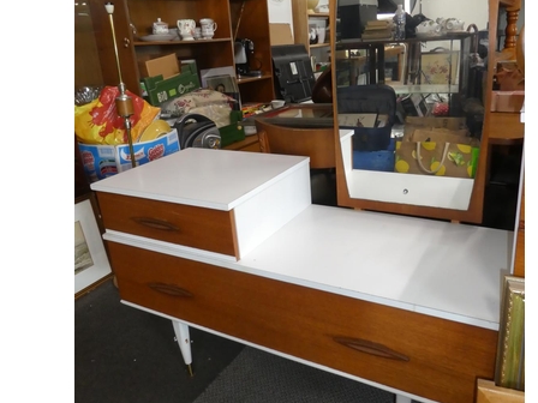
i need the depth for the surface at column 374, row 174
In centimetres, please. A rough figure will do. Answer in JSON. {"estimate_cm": 154}
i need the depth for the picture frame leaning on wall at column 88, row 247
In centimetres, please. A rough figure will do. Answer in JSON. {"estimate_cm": 221}
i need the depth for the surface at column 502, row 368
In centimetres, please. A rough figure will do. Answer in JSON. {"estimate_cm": 112}
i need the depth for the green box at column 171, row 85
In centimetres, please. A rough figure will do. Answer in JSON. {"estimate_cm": 260}
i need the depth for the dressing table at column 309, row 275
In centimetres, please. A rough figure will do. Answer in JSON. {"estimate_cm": 130}
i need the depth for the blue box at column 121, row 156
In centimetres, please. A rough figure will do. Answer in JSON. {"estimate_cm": 200}
